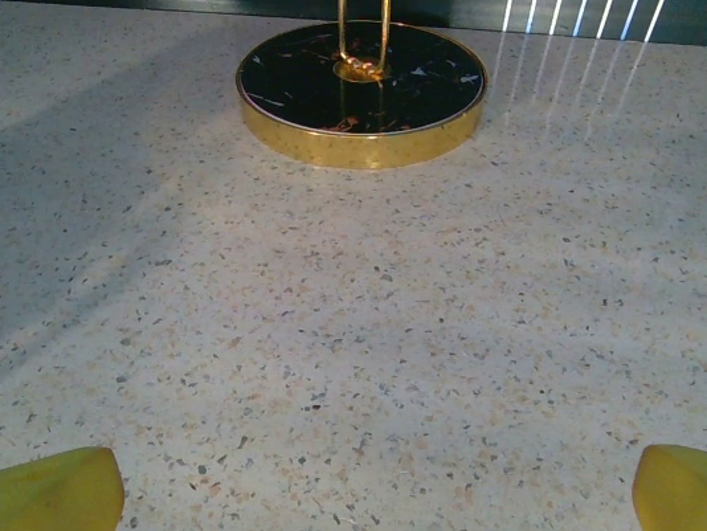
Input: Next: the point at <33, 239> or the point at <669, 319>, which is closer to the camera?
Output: The point at <669, 319>.
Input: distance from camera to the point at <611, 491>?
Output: Roughly 0.163 m.
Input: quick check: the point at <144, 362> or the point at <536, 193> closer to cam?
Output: The point at <144, 362>.
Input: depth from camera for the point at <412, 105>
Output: Roughly 0.299 m.
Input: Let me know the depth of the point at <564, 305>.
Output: Roughly 0.219 m.
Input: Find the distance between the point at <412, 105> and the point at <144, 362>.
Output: Roughly 0.198 m.
